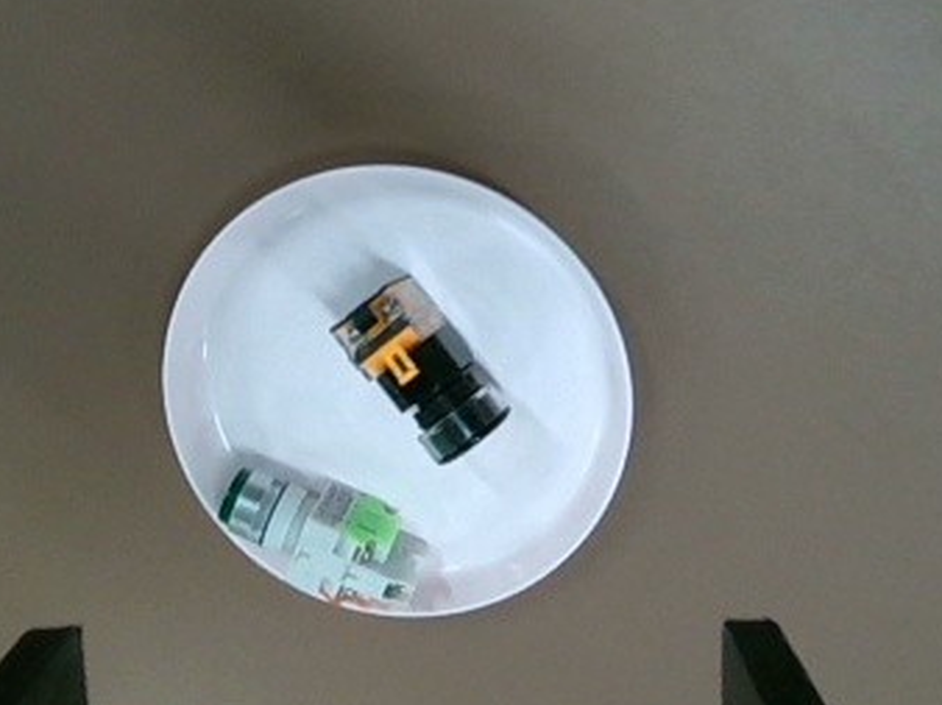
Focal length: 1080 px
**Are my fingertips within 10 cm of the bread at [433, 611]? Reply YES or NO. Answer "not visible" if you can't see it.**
not visible

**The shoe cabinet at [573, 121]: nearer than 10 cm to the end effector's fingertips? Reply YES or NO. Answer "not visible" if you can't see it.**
not visible

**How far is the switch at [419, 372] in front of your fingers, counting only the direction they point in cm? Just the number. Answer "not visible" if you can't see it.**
23.0

